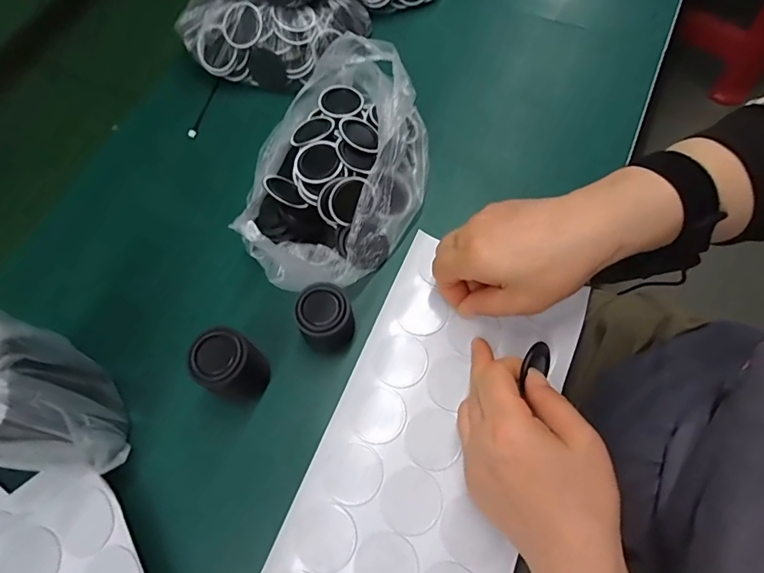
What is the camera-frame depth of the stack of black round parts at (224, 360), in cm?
31.0
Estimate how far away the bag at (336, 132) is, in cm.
35.9
